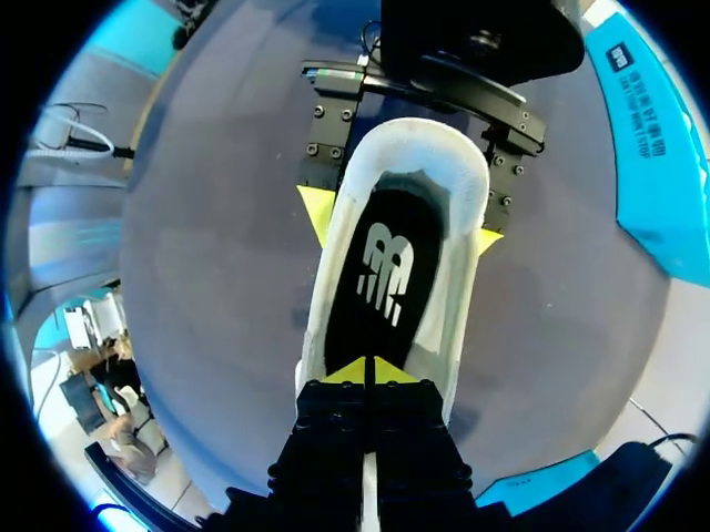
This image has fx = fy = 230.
1. Range to the black insole seen at x=384, y=277? (Unit: cm) Just the number.
13.5
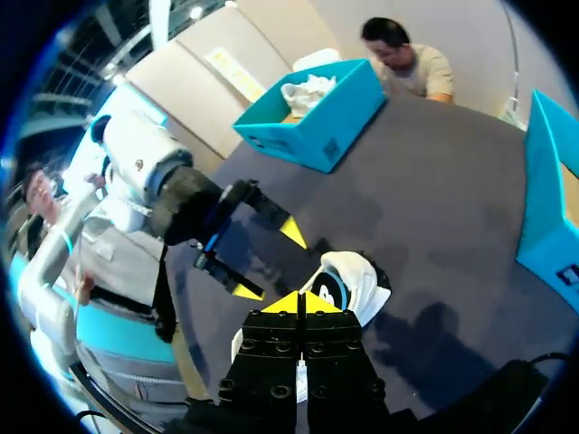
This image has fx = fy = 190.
2. Range to point x=211, y=193? (Unit: cm) Just the number.
18.2
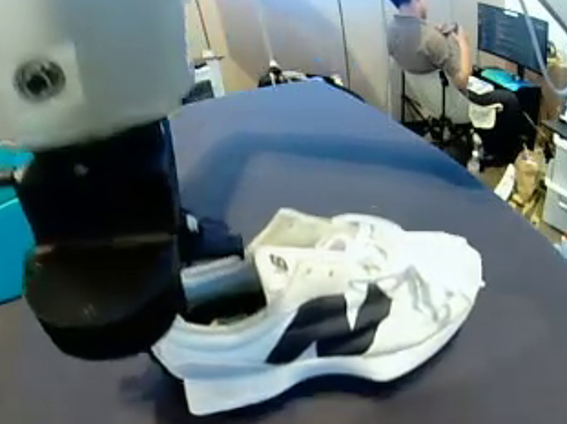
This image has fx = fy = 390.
3. Range to the shoe seen at x=345, y=302? (Unit: cm) Just the number.
26.0
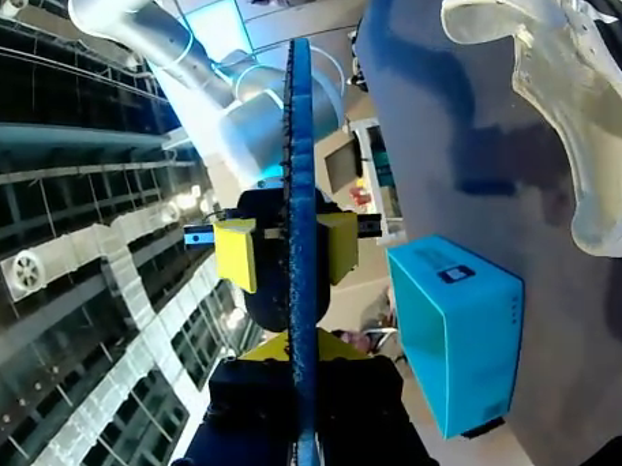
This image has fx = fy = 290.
4. Range to point x=123, y=117? (Unit: cm) Just the number.
499.2
